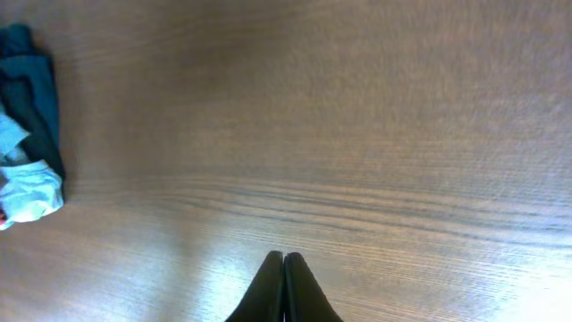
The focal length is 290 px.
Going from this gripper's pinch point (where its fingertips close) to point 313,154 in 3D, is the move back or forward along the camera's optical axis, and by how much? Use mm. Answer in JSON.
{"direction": "forward", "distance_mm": 151}

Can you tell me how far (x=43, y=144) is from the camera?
1.280 ft

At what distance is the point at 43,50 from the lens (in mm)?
392

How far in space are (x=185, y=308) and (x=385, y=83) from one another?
0.326m

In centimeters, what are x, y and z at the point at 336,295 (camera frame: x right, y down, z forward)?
(4.7, 11.9, 25.4)

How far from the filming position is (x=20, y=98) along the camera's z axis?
1.219 feet

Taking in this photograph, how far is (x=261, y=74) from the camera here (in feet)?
0.840

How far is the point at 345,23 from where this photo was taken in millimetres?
220

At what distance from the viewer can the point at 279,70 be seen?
24.8cm

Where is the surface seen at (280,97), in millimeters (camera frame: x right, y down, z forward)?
(-3, -55, 251)

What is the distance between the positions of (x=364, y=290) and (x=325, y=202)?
0.262 feet

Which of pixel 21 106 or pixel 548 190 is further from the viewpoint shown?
pixel 21 106

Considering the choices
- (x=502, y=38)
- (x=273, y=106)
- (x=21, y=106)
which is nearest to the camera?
(x=502, y=38)

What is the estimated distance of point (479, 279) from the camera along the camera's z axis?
20.4 cm

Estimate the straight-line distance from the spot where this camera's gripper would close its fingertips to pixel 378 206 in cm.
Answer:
15.3

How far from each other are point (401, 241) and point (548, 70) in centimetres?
14.4

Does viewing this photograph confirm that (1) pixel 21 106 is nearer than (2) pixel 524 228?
No

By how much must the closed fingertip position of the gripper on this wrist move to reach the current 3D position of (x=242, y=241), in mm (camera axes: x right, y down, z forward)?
(-41, 47, 195)

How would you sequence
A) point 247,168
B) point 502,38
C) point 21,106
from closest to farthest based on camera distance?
1. point 502,38
2. point 247,168
3. point 21,106

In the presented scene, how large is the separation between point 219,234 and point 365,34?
23.1 cm

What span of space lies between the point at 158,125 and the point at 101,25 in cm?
14.3

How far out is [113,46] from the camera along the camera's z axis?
33.2 centimetres

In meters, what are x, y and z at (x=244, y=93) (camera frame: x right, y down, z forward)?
(-0.036, -0.061, 0.266)

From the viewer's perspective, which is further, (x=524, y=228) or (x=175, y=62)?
(x=175, y=62)

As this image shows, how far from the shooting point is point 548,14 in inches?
6.71

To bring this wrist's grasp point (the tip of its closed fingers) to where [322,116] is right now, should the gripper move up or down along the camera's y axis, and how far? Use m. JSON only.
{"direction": "up", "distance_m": 0.070}

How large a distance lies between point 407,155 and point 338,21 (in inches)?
4.51
